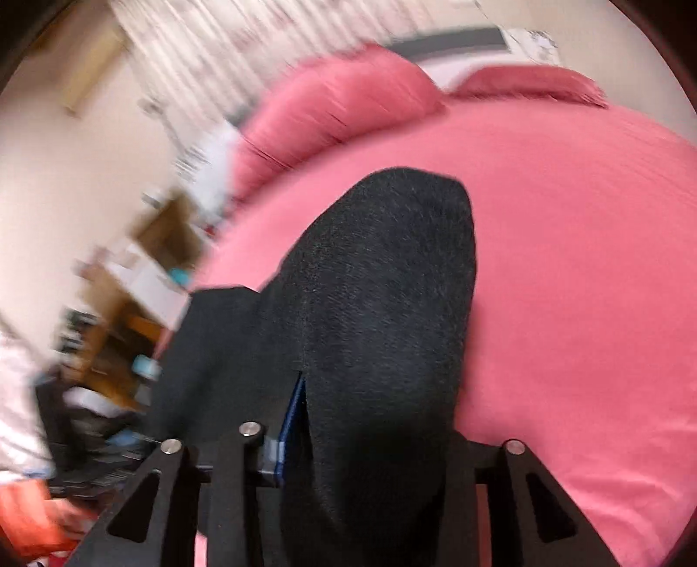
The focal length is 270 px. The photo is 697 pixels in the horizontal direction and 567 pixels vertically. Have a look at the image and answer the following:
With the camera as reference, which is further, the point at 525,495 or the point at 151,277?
the point at 151,277

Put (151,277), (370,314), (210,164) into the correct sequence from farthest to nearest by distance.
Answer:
(210,164), (151,277), (370,314)

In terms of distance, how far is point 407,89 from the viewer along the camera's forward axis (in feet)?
2.044

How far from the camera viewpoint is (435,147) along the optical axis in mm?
458

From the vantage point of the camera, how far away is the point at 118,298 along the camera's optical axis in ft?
3.441

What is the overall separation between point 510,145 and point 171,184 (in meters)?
2.087

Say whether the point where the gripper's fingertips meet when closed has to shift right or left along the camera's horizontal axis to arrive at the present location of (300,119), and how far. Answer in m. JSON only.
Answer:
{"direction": "left", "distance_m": 0.141}

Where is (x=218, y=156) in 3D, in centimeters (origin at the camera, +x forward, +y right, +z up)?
(143.3, -82.4, 96.2)

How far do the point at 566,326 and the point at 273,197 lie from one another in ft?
2.578

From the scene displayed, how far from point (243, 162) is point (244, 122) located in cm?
84.2

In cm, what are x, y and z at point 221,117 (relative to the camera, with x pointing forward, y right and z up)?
(126.4, -78.1, 118.1)

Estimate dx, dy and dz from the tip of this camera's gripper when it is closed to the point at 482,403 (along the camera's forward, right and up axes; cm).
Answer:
(1.8, 9.0, -3.0)

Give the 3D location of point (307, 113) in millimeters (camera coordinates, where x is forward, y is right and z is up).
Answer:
(701, -115, 611)

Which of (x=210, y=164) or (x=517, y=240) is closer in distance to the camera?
(x=517, y=240)

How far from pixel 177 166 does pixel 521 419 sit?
2169mm

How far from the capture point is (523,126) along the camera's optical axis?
372 millimetres

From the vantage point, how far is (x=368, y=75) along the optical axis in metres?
0.605

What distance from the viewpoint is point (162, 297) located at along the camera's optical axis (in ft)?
4.060

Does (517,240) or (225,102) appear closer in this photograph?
(517,240)

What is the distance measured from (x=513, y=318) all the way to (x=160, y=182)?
2222 millimetres

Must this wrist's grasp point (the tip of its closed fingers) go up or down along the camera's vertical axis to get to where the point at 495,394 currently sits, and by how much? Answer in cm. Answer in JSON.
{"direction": "down", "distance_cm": 2.4}

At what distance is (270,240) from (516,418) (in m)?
0.502

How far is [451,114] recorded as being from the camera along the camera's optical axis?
0.604 meters

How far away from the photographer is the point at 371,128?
731mm

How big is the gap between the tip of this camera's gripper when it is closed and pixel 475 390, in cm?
9.5

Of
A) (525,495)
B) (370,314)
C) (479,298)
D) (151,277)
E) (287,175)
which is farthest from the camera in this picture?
(151,277)

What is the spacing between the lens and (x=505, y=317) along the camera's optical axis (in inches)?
7.06
